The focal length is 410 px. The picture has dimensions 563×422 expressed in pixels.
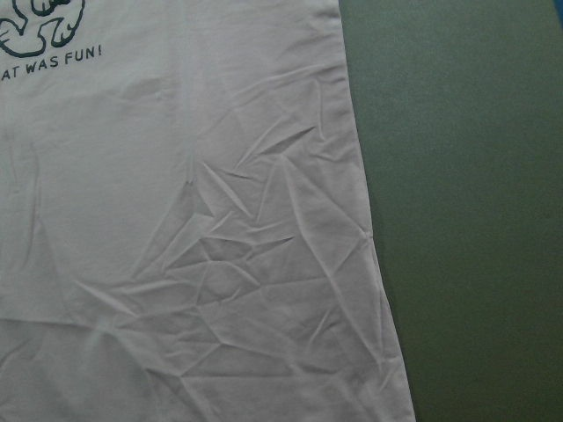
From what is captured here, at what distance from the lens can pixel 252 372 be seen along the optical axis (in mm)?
237

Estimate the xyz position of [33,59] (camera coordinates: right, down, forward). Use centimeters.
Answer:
(-20.4, -12.4, 33.3)

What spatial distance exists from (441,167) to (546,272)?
80 millimetres

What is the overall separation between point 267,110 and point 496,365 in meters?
0.204

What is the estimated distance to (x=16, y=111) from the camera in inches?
12.70

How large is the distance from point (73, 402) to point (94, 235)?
0.107m

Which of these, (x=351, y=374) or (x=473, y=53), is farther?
(x=473, y=53)

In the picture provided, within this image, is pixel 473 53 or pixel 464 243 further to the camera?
pixel 473 53

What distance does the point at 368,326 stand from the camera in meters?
0.230

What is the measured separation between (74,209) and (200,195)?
0.095 metres

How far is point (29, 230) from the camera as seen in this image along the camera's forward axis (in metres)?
0.293

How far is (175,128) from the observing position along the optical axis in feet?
0.944

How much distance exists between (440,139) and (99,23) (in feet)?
0.910

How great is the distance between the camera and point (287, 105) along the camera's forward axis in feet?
0.905

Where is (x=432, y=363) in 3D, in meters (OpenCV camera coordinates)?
(0.081, 0.083, 0.220)

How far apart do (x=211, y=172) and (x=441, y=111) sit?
6.00 inches

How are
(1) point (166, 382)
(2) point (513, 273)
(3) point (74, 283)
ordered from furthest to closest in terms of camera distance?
(3) point (74, 283), (1) point (166, 382), (2) point (513, 273)

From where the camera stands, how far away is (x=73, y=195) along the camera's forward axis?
11.49 inches

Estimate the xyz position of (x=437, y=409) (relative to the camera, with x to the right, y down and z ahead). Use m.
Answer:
(0.082, 0.105, 0.214)

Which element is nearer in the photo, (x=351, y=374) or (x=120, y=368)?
(x=351, y=374)

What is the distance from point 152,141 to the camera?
28.9cm

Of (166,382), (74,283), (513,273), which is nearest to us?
(513,273)

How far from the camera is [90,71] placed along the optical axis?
1.037 ft
